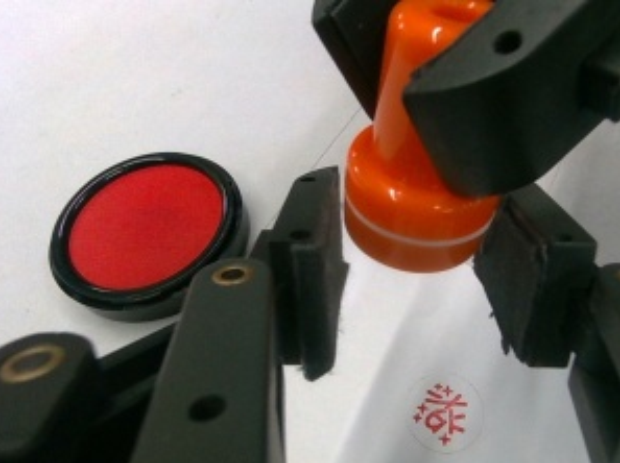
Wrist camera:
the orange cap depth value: 79 millimetres
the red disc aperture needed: 56 millimetres
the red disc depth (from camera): 163 millimetres
